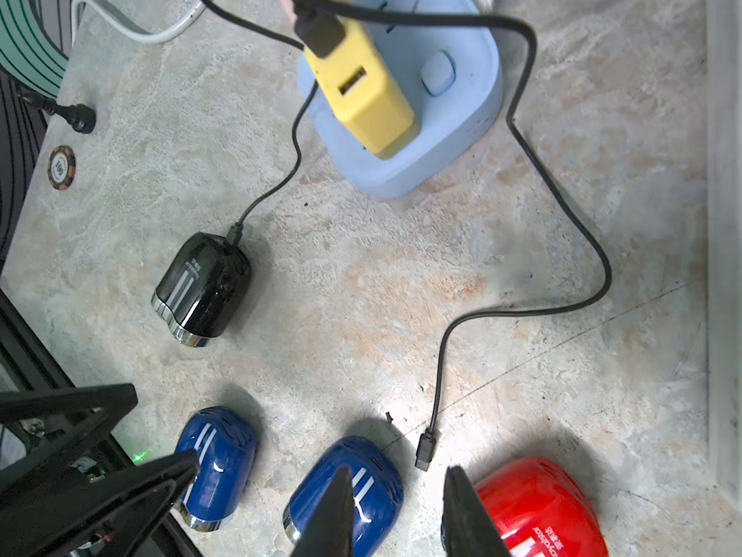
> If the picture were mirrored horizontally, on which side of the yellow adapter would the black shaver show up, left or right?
Right.
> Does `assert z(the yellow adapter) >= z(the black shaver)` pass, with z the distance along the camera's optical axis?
No.
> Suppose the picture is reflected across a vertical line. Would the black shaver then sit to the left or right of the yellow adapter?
Right.
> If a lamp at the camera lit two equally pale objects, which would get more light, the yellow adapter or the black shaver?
The yellow adapter.
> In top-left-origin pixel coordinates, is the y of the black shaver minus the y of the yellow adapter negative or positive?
Positive.
